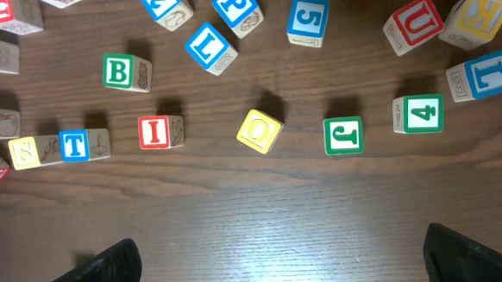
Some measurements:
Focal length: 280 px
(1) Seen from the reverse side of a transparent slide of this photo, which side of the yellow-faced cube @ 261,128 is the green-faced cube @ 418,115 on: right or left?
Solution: left
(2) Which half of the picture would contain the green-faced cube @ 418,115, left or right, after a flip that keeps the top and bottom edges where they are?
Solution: left
